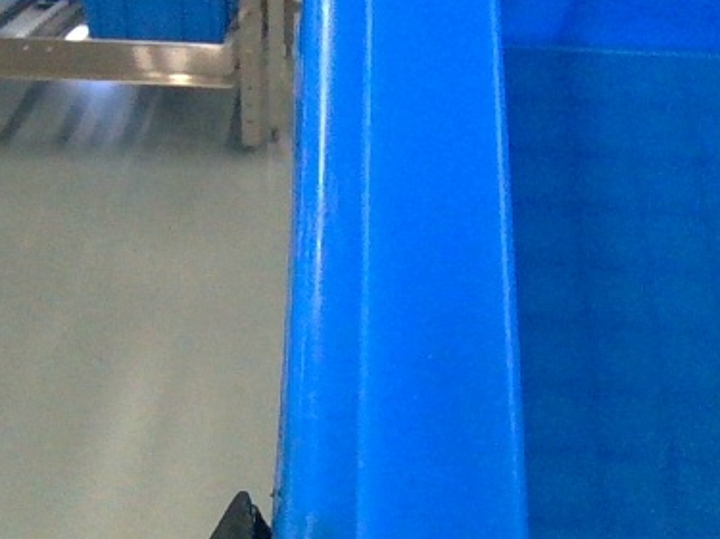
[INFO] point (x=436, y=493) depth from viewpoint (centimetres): 6.9
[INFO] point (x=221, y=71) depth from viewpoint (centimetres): 171.5
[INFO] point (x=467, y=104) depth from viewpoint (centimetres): 8.4
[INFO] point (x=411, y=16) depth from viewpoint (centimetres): 8.9
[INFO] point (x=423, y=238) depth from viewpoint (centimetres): 7.8
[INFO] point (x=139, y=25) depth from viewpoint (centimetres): 169.8
